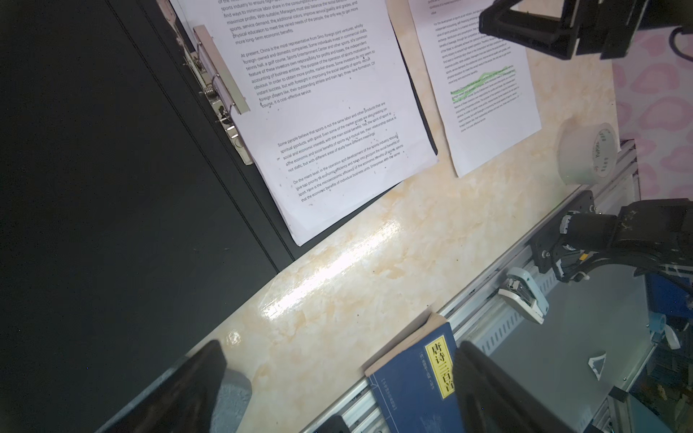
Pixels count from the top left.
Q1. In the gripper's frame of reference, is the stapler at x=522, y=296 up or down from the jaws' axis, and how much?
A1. 19.5 cm down

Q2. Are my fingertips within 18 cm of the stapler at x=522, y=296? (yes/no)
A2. no

